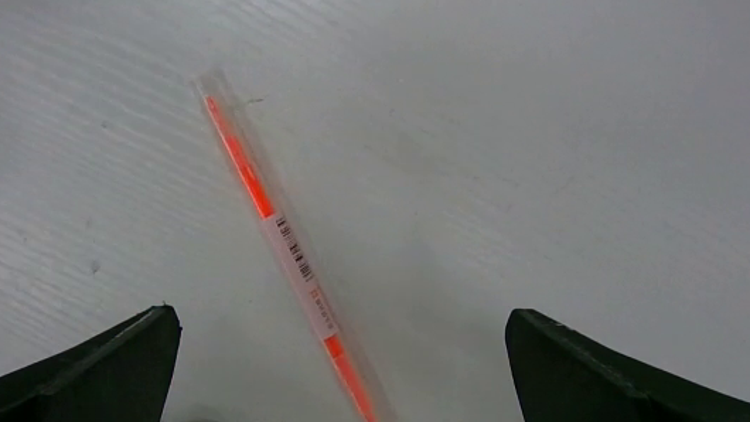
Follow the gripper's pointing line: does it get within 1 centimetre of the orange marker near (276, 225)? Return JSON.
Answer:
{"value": false}
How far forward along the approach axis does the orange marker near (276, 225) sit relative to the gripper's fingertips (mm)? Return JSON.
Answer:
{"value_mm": 52}
